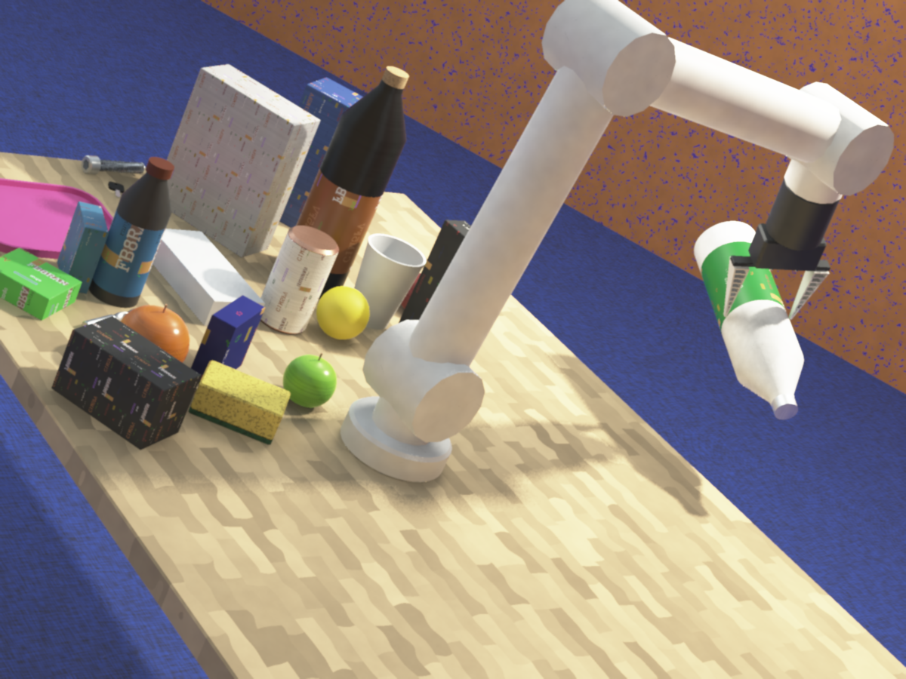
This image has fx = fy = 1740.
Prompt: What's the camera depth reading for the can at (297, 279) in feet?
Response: 6.9 feet

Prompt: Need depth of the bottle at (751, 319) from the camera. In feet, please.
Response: 7.3 feet

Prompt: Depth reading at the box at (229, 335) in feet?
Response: 6.3 feet

